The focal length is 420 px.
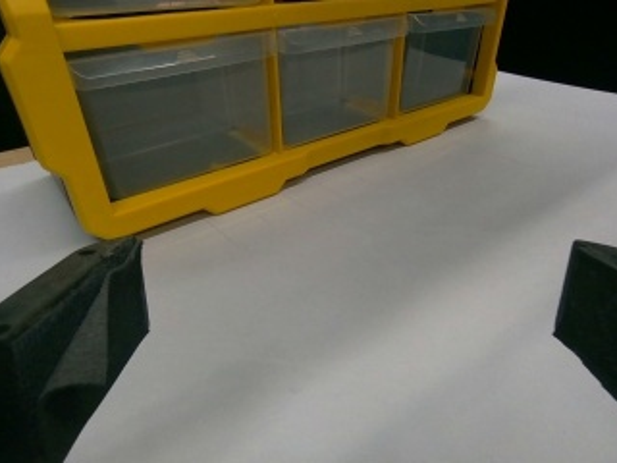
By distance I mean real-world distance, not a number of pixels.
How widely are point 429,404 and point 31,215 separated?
278mm

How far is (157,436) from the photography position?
151 mm

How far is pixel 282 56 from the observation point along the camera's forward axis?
27.2 cm

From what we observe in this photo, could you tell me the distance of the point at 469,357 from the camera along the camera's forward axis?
18.0cm

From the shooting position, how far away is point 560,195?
0.302m

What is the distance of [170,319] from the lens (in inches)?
7.93

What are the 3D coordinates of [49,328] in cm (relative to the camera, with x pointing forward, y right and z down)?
(6.4, -4.0, 1.5)

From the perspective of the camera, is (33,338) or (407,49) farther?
(407,49)

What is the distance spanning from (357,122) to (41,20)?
0.226 metres

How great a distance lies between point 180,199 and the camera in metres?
0.258

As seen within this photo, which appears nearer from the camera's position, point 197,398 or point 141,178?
point 197,398

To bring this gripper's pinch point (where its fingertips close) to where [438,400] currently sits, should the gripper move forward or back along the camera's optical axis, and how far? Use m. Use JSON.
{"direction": "forward", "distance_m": 0.049}

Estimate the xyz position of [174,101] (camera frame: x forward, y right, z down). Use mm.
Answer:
(241, -77, -75)

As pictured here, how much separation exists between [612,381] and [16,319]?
0.304 feet

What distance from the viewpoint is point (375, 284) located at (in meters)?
0.222

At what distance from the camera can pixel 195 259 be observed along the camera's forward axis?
0.242 metres

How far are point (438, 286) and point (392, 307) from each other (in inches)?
1.22

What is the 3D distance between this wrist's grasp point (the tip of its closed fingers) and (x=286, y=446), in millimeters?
79

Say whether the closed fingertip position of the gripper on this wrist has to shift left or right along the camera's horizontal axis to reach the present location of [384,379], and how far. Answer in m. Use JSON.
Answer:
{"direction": "right", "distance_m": 0.022}

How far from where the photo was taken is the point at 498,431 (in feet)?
0.498

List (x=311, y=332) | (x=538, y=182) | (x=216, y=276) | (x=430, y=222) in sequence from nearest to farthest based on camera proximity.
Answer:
(x=311, y=332)
(x=216, y=276)
(x=430, y=222)
(x=538, y=182)

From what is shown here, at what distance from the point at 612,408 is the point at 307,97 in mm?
247

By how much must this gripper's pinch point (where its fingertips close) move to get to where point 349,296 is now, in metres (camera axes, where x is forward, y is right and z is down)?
(0.101, 0.012, 0.025)

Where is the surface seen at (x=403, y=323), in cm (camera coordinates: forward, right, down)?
(19.7, 4.5, 4.3)

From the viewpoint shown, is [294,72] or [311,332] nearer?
[311,332]

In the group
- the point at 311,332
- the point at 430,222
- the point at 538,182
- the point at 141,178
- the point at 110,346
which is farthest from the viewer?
the point at 538,182

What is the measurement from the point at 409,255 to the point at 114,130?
0.179 m
